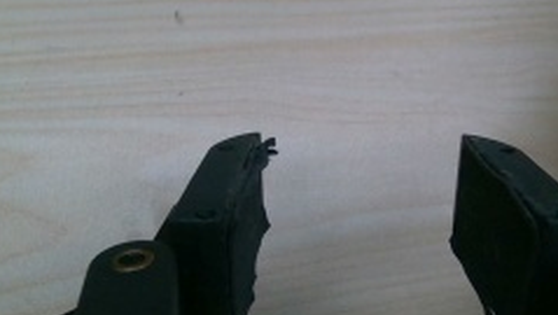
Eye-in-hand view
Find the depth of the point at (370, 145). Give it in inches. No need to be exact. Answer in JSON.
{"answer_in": 6}

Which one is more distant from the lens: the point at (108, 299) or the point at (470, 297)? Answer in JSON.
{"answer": "point at (470, 297)"}

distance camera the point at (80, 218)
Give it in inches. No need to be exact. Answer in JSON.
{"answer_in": 5}

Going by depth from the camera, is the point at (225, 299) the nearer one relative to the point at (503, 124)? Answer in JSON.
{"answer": true}

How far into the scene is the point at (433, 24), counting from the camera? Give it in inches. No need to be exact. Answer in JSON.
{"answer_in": 7}

